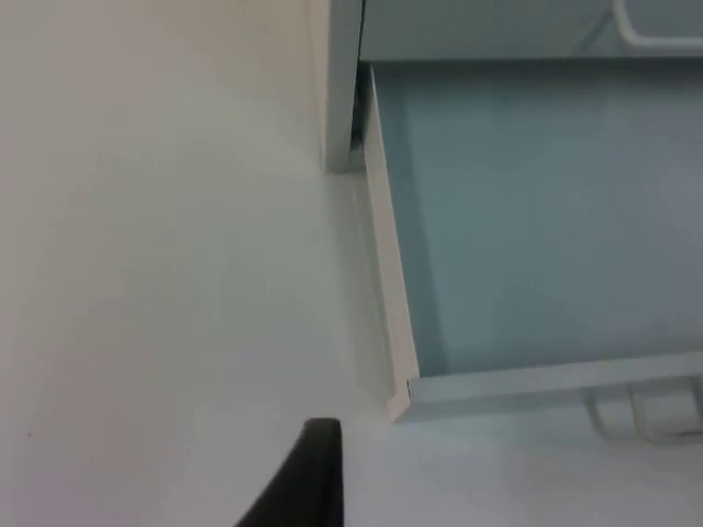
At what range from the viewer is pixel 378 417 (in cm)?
36.3

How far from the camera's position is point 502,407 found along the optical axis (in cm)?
35.0

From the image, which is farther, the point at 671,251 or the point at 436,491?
the point at 671,251

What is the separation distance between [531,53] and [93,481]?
0.310 m

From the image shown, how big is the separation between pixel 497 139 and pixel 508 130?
1.1 cm

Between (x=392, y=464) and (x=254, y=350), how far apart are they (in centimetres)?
9.7

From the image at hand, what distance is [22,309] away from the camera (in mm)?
375

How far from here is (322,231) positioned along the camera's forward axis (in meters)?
0.411

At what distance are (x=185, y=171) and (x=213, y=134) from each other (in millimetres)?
33

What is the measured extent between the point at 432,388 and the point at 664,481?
152 mm

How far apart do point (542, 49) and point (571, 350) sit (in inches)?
6.55

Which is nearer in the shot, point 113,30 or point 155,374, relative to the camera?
point 155,374

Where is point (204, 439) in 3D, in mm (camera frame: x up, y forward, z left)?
(-85, 351, 78)

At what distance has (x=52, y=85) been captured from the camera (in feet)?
1.453

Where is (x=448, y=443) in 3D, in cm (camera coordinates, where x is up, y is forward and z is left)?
(-8.9, 36.0, -4.9)

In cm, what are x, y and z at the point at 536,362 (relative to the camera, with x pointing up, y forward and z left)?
(-5.0, 38.3, -10.2)

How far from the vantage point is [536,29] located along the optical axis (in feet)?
1.101

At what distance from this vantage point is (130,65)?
45.5 cm

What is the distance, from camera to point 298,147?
436 millimetres

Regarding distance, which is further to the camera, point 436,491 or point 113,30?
point 113,30

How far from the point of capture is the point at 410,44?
33.7cm
